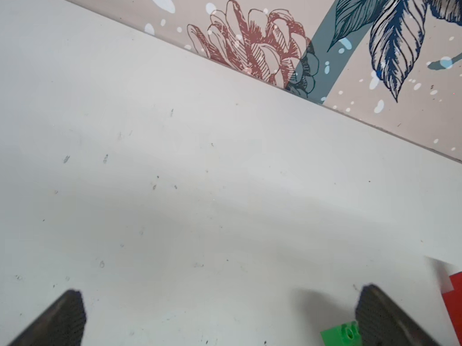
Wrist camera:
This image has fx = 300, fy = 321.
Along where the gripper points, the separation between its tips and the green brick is 88 millimeters.
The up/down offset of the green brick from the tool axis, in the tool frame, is 172 millimeters down.
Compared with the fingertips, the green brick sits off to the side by 105 millimeters to the right.
